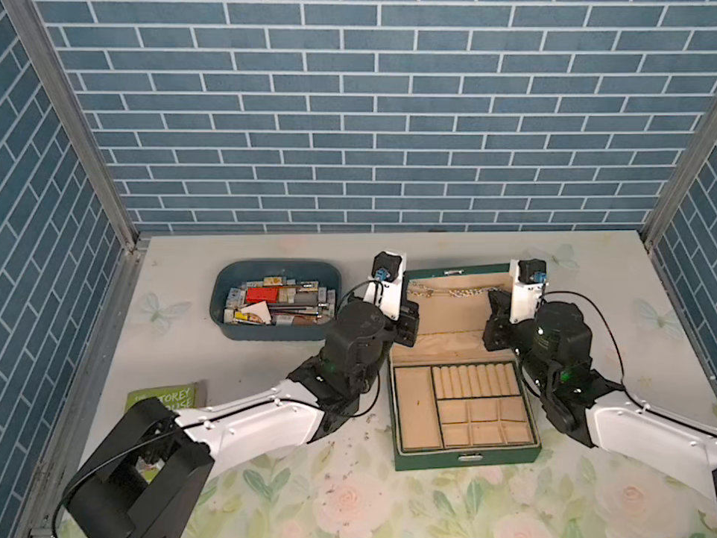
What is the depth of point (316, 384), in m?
0.66
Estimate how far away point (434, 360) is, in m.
0.98
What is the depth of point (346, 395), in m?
0.68
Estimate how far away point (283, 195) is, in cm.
118.8
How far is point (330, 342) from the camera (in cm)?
63.5
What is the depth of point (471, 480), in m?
0.88
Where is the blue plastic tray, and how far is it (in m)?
(270, 299), 1.092 m
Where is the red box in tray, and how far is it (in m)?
(253, 294), 1.110 m
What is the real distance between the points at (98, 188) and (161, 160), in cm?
15.8
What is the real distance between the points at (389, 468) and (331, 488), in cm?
10.1
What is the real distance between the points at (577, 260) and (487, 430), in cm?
50.5
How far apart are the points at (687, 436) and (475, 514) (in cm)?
40.7
